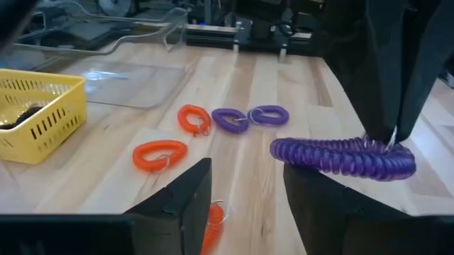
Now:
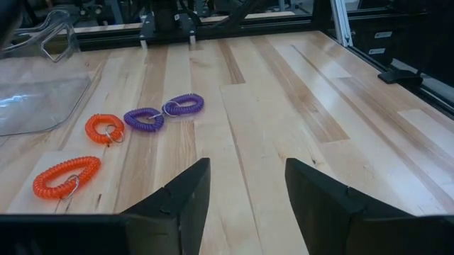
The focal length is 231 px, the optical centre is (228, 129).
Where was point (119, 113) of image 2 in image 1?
[207, 108]
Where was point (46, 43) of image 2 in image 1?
[168, 35]
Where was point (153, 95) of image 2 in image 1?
[239, 98]
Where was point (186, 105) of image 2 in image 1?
[270, 115]
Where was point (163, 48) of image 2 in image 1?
[252, 55]
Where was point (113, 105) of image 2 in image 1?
[202, 99]
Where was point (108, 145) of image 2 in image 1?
[194, 135]
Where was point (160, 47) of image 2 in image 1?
[249, 54]
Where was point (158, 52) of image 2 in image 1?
[247, 58]
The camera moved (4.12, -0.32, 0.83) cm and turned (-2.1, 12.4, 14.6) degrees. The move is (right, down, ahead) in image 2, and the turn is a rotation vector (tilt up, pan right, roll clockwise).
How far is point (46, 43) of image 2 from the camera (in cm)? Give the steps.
Match in image 1: (168, 35)
Lens distortion: small
With the camera's turn undone = (168, 35) rotated by (2.1, -12.4, -14.6) degrees = (83, 42)
Disparity in x = 83 - 46 = 37 px
Pixels from centre = 83 - 228 = -145 px
Depth = (focal length * move right - pixels from centre * move ahead) / disparity = (231 * 4.12 - (-145) * 0.83) / 37 = (951.72 - (-120.35)) / 37 = 1072.07 / 37 = 29.0 cm
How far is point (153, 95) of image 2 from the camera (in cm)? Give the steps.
Match in image 1: (239, 98)
Lens distortion: small
With the camera's turn undone = (239, 98) rotated by (2.1, -12.4, -14.6) degrees = (180, 93)
Disparity in x = 180 - 153 = 27 px
Pixels from centre = 180 - 228 = -48 px
Depth = (focal length * move right - pixels from centre * move ahead) / disparity = (231 * 4.12 - (-48) * 0.83) / 27 = (951.72 - (-39.84)) / 27 = 991.56 / 27 = 36.7 cm
